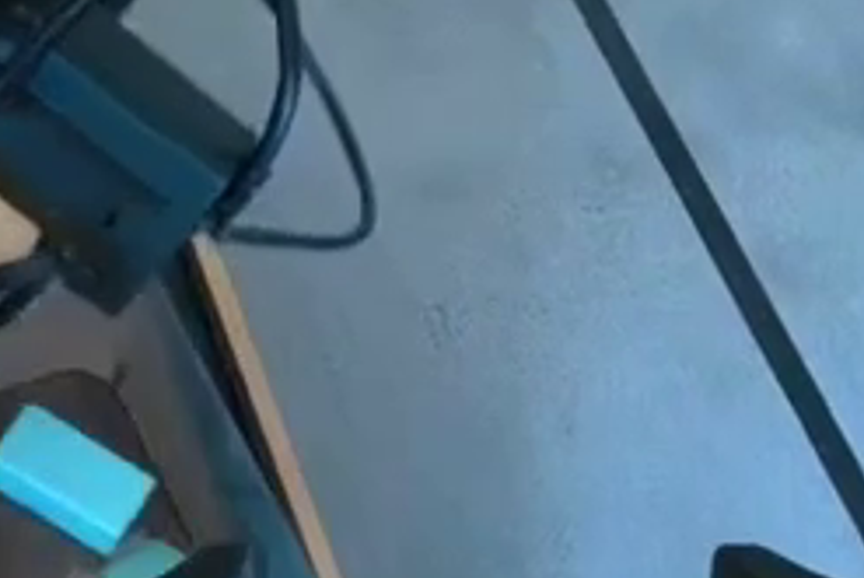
How long is the teal block @ (54, 471), measured along its longest visible side, in cm? Round it. Tell me briefly. Best guess, 6 centimeters.
what is distance of the teal block @ (54, 471) to the camera
In cm, please. Round it. Tell me briefly. 46 centimeters from the camera.
how wide would u say the teal block @ (54, 471) is
In cm, please. Round it. Tell me briefly. Close to 4 centimeters.
